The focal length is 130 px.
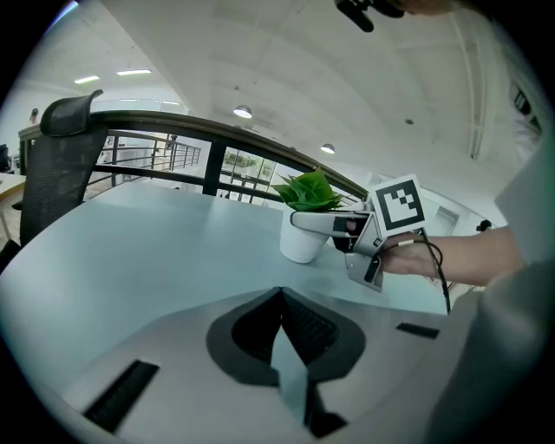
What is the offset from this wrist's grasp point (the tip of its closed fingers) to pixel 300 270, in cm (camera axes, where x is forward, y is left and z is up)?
(12.1, -3.5, -3.5)

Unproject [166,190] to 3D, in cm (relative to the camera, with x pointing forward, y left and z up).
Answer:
(34.2, 36.0, 10.7)

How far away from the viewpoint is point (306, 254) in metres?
0.23

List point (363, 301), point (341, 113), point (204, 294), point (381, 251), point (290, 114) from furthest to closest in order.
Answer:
point (290, 114) > point (341, 113) > point (363, 301) > point (381, 251) > point (204, 294)

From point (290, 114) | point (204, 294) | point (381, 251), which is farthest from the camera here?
point (290, 114)

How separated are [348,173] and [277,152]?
5101 mm

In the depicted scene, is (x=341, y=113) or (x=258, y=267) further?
(x=341, y=113)

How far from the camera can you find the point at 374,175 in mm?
3782

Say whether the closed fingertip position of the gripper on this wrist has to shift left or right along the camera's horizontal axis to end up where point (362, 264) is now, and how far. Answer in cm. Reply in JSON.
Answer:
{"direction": "right", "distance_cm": 12.1}

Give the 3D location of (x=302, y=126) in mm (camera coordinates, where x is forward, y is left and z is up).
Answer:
(4659, -1048, 4046)

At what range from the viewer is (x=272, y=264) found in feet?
0.73

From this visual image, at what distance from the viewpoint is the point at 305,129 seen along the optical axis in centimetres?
480.8

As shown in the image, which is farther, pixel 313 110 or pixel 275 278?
pixel 313 110

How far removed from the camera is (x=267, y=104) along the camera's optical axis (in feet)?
12.58

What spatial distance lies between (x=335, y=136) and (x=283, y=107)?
7.760ft

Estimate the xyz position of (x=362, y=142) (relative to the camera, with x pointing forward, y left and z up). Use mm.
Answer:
(3728, -3019, 2867)

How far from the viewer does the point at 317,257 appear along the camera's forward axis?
0.967 ft

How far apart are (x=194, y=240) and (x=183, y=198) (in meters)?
0.21

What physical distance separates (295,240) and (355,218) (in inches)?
4.07

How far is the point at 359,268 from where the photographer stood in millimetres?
174

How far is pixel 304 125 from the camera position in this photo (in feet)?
14.98

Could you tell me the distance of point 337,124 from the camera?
3.75 meters

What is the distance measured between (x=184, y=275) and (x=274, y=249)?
173 millimetres

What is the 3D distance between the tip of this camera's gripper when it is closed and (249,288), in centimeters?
7.9

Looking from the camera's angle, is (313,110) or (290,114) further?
(290,114)

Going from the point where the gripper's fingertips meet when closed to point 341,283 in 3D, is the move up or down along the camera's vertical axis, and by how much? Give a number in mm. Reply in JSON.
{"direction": "down", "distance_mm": 67}

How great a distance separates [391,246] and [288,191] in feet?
0.60
